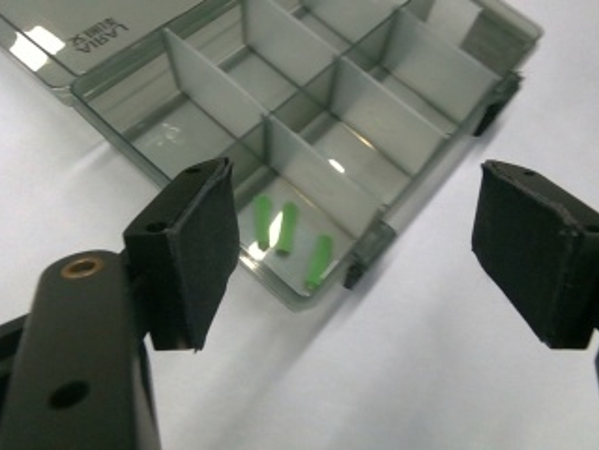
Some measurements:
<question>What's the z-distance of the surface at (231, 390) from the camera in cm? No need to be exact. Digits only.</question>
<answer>17</answer>
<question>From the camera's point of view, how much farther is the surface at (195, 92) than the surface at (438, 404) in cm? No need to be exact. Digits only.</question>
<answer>4</answer>
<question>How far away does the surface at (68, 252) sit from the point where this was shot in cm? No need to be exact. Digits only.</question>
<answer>19</answer>
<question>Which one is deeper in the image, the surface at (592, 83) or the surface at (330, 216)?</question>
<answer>surface at (592, 83)</answer>
